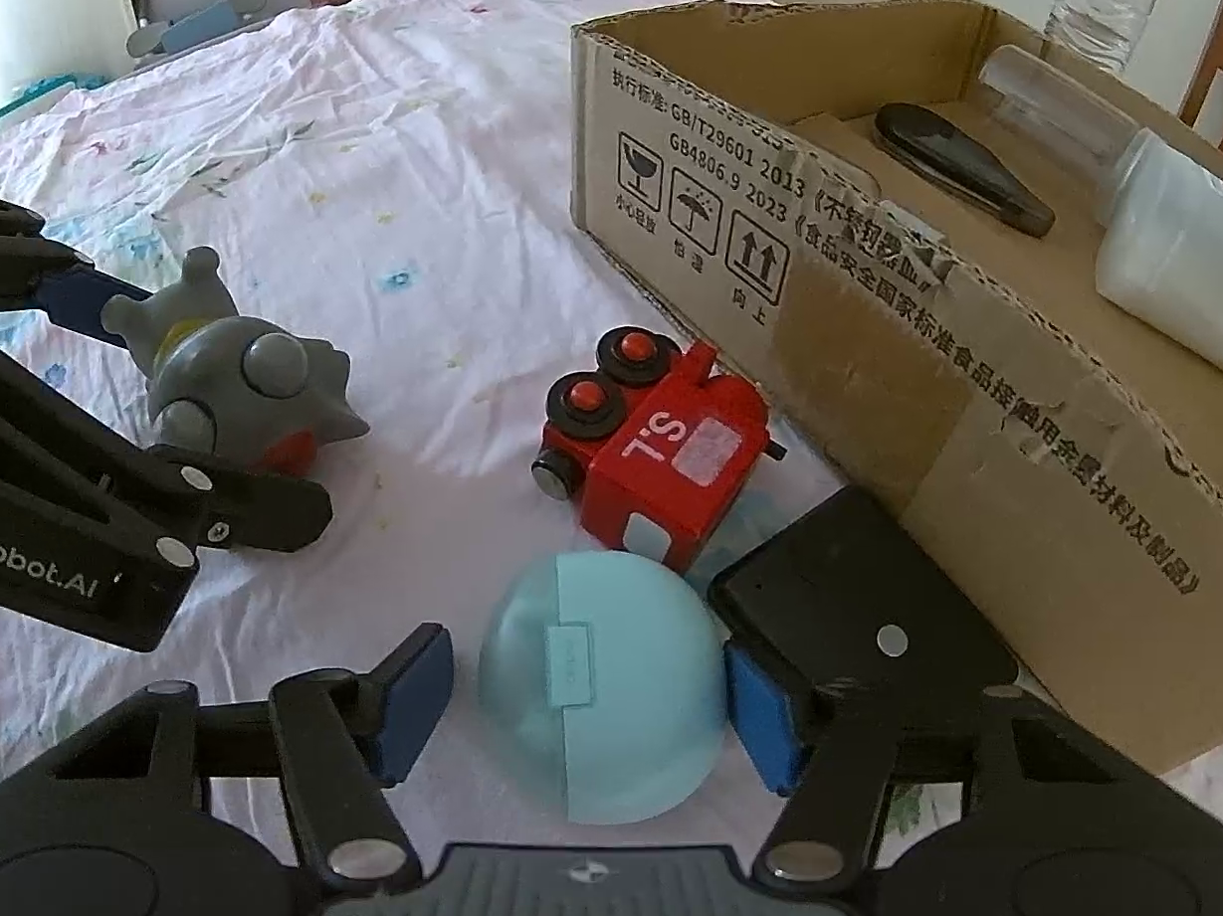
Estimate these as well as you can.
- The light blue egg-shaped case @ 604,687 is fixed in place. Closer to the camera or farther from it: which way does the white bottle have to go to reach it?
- Closer.
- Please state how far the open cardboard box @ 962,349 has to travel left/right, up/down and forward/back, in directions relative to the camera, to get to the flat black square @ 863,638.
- Left 1.3 cm; down 6.3 cm; forward 2.4 cm.
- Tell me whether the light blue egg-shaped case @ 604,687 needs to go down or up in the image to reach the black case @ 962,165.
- Up.
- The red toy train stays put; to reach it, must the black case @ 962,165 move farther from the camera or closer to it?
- Closer.
